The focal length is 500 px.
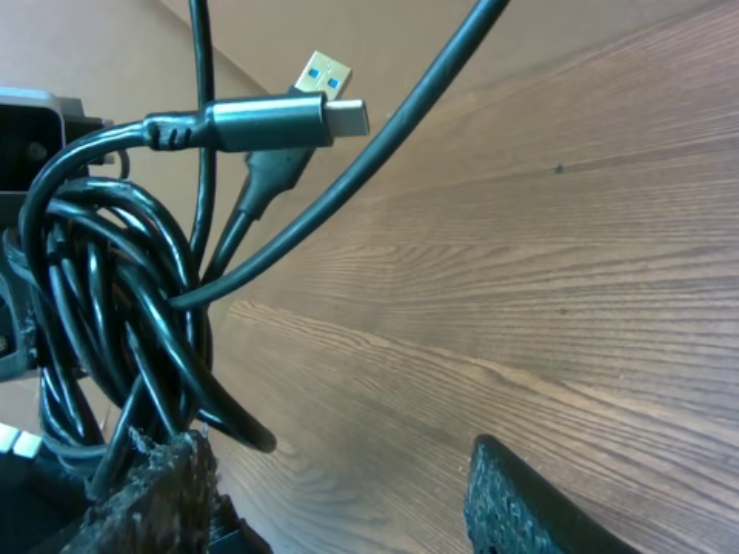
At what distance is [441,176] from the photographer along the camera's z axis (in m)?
0.662

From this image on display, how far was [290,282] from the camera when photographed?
2.806 ft

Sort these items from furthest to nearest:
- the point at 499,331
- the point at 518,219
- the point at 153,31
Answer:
the point at 153,31 → the point at 518,219 → the point at 499,331

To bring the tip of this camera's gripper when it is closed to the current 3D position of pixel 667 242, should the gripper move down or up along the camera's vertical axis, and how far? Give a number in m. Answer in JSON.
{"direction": "up", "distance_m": 0.060}

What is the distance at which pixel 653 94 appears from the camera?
0.461 meters

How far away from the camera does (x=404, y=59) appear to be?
725 mm

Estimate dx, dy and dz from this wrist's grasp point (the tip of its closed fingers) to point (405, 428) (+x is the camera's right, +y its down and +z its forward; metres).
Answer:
(0.039, 0.113, 0.392)

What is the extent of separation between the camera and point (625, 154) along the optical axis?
45.2 centimetres

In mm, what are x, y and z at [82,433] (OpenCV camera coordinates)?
(-103, 56, 175)

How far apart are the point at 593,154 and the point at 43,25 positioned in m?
0.903

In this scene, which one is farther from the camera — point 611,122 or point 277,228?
point 277,228

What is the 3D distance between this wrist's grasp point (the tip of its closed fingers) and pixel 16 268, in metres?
0.167

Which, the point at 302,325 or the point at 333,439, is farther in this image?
the point at 302,325

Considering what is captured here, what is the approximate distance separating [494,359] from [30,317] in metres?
0.362

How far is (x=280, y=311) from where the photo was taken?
2.699 ft

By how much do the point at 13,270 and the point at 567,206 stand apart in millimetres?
436

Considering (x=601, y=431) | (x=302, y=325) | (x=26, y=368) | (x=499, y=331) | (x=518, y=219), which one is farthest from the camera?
(x=302, y=325)

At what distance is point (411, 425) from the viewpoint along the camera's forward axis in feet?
1.587

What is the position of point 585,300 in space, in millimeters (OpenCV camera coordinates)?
(174, 19, 409)

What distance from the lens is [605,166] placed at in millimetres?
463

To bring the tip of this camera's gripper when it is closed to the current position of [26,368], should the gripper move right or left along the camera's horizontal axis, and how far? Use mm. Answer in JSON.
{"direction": "left", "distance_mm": 127}

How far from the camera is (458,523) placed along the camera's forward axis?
396 mm

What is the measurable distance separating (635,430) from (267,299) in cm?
66.6

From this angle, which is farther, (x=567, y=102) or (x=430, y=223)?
(x=430, y=223)

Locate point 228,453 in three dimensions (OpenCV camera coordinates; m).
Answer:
(-0.207, 0.259, 0.726)

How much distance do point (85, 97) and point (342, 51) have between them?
47.5cm

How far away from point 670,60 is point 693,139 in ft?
0.352
